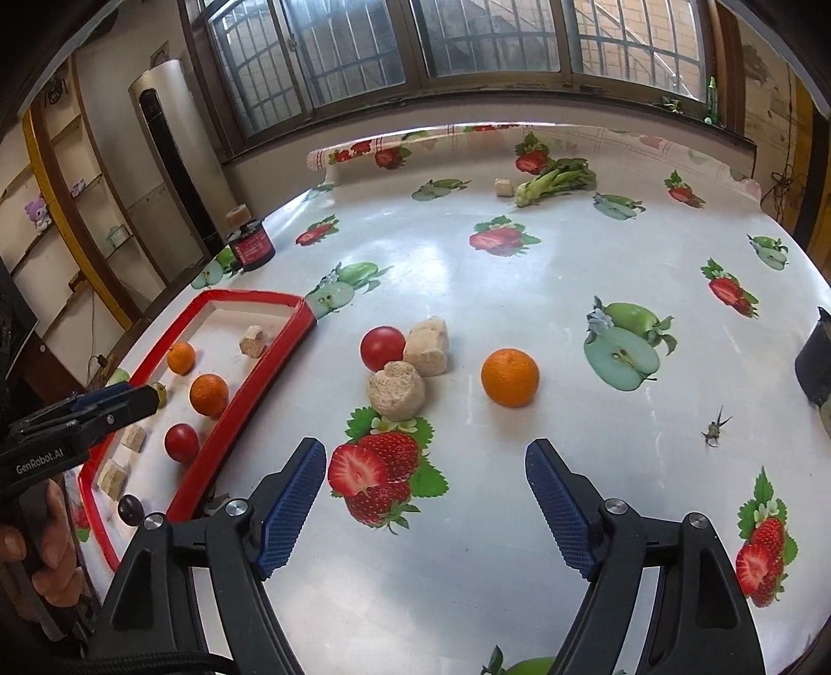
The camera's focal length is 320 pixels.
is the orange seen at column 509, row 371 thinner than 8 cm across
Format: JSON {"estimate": true}
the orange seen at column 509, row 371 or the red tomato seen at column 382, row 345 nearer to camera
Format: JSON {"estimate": "orange"}
